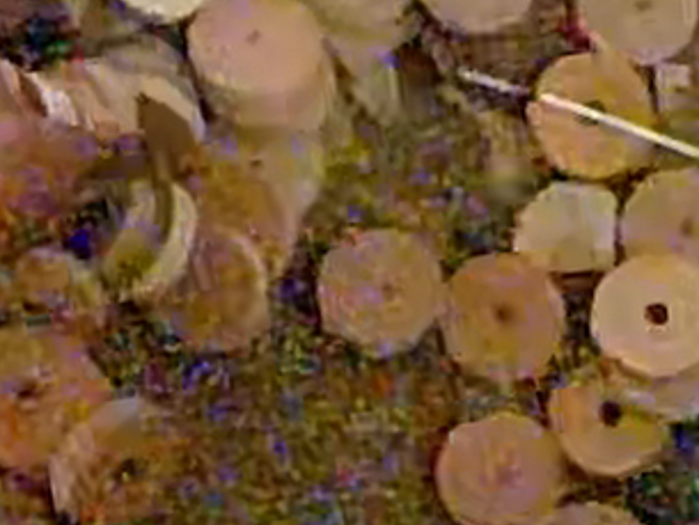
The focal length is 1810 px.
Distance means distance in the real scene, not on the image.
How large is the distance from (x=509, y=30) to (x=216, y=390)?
0.189 metres

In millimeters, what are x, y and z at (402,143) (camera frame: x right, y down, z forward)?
(22, -49, 741)

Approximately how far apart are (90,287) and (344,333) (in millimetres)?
105

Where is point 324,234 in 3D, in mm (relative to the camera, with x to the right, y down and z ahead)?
(-10, -11, 738)

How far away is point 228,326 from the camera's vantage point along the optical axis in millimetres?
729

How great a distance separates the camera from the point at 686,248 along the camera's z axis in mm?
742

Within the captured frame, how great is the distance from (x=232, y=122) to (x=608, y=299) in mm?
170

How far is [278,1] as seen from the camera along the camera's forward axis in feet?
2.392

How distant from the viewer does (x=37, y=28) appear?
70.0 cm

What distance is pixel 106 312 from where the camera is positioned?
2.333 ft

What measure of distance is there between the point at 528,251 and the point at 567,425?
0.074 meters

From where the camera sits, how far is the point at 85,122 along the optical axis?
0.693 metres

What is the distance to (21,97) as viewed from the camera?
2.282 ft

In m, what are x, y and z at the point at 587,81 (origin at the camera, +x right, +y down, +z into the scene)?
(0.099, -0.075, 0.747)

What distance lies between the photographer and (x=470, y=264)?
0.745m

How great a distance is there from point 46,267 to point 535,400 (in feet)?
0.673

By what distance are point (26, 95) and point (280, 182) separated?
10.6 cm

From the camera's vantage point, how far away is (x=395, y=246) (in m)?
0.742
